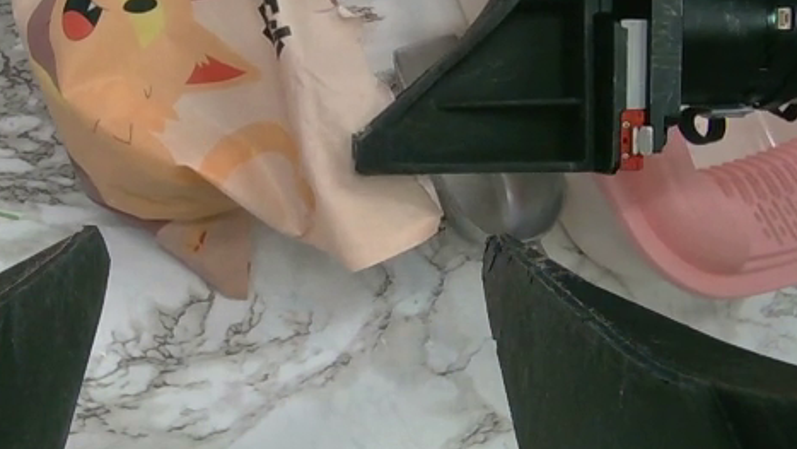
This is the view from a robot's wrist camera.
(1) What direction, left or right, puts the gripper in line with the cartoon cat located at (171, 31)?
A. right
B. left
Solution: B
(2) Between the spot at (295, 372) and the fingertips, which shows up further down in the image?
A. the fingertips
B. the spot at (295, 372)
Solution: B
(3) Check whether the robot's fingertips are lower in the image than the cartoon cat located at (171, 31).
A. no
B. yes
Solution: B
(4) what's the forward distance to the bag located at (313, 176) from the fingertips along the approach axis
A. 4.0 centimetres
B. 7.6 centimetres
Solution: B
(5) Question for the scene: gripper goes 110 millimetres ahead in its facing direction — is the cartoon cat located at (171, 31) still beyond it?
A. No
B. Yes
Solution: B
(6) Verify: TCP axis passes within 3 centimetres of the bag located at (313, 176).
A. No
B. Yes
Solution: A
